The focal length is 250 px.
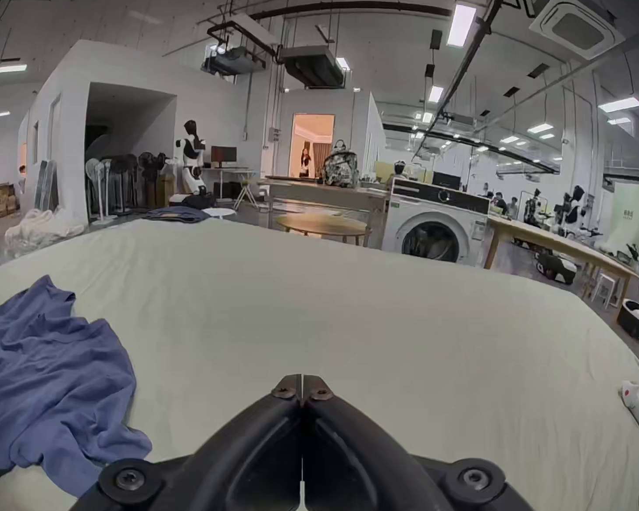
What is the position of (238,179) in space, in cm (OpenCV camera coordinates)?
(-192.1, -185.9, 561.1)

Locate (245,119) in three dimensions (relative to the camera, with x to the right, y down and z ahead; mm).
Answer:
(-1826, -3526, 5631)

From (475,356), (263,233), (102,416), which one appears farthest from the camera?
(263,233)

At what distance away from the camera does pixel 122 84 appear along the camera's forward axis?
262.2cm

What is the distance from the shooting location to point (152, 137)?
13.688 ft

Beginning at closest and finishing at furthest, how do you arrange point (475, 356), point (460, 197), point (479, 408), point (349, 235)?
point (479, 408) → point (475, 356) → point (460, 197) → point (349, 235)

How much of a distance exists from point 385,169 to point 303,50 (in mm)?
4080

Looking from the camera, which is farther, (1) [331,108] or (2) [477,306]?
(1) [331,108]

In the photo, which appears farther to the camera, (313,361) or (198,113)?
(198,113)

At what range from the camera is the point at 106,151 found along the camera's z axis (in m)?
4.516

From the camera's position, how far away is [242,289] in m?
0.510

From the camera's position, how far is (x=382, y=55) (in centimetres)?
614.7

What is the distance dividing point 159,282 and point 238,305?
0.659ft

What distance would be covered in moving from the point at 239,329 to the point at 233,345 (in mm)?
39

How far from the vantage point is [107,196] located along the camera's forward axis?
3097 mm

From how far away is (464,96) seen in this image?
6270 mm

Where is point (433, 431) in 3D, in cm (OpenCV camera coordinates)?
(14.4, 21.0, 23.2)

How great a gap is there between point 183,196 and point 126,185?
167.5cm

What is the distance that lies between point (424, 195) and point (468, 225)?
0.309 m

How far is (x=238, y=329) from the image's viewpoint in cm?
38.2

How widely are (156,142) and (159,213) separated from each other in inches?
186.81

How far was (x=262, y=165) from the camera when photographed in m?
5.918

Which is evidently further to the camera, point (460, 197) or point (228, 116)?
point (228, 116)
